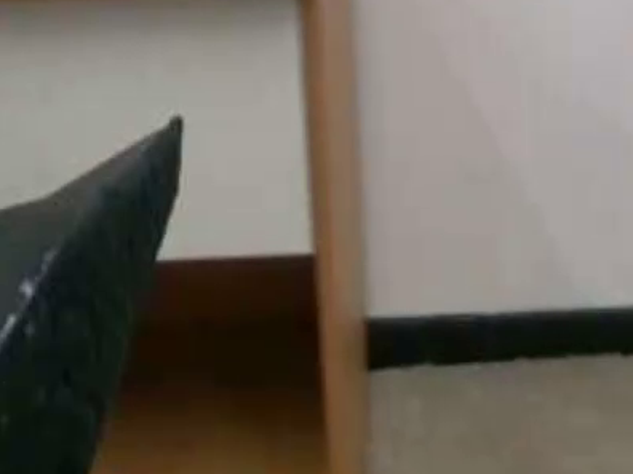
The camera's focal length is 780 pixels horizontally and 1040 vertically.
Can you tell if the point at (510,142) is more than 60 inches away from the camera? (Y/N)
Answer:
N.
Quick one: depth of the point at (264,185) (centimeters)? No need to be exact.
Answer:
56 centimeters.
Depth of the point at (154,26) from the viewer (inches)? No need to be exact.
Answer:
21 inches.
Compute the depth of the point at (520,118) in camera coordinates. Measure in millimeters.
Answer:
859 millimeters.
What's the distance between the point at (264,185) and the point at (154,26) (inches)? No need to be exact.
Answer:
4 inches.
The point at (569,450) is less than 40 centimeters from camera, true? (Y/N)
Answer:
N.
